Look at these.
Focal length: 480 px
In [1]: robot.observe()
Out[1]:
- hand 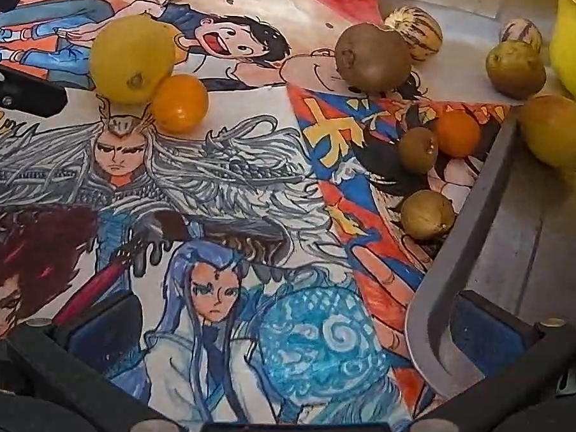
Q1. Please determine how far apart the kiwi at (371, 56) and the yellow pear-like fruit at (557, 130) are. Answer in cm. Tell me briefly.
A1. roughly 14.7 centimeters

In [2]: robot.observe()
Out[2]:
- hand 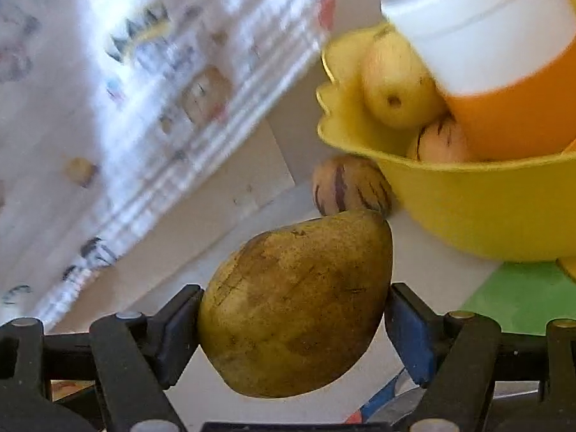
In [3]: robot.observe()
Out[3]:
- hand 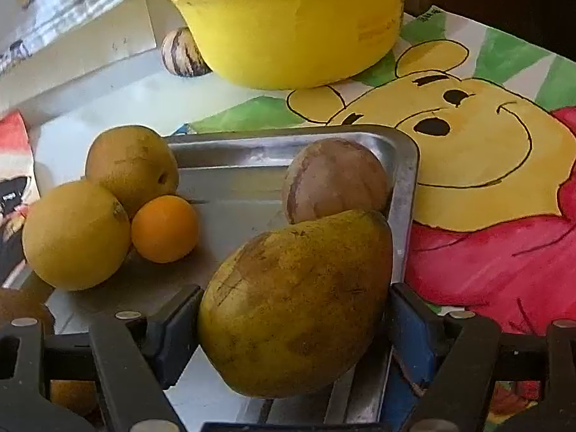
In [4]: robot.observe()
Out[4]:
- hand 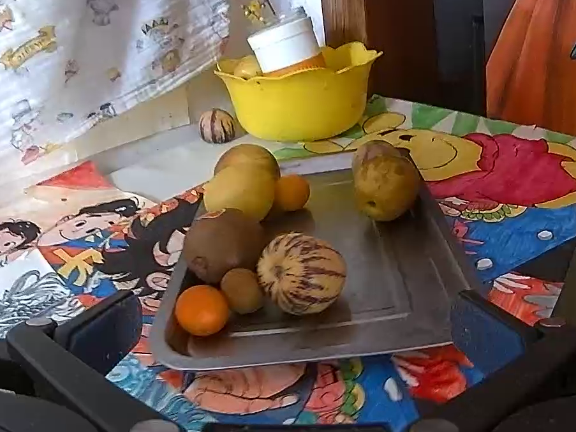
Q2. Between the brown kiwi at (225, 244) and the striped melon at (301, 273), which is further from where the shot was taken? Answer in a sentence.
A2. The brown kiwi is the farther one.

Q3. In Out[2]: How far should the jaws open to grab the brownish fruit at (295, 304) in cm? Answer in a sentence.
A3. I'd estimate 5.4 centimeters.

